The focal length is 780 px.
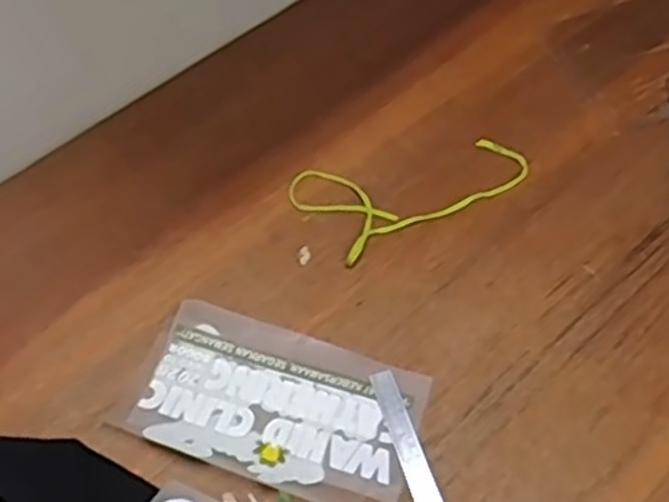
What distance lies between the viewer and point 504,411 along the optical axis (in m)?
0.80

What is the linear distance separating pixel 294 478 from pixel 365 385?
0.12m

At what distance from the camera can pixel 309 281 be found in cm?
89.5

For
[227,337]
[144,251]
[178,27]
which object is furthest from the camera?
[178,27]

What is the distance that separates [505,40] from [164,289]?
1.996 feet

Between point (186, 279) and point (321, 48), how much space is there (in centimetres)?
42.0

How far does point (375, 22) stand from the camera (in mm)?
1170

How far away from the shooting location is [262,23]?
3.895ft

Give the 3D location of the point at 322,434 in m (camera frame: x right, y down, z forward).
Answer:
(-0.012, 0.187, 0.793)

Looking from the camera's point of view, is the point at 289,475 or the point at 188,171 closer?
the point at 289,475

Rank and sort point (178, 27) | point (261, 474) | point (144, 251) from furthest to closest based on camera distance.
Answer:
point (178, 27)
point (144, 251)
point (261, 474)

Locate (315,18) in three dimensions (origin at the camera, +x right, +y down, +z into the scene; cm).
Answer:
(-2.7, -35.0, 117.4)

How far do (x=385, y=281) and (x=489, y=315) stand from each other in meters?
0.12

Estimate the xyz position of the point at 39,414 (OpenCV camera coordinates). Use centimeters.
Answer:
(-29.6, 16.5, 80.5)

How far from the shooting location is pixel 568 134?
1043 millimetres

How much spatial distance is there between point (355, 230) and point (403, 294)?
104 mm

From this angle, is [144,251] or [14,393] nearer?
[14,393]

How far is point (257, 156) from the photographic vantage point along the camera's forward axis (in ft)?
3.33

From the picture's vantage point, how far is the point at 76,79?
3.586ft

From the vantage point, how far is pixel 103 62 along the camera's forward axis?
1099 mm

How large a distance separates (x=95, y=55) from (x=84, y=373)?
472 millimetres

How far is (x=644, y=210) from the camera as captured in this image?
941 millimetres

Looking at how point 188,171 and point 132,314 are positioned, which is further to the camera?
point 188,171
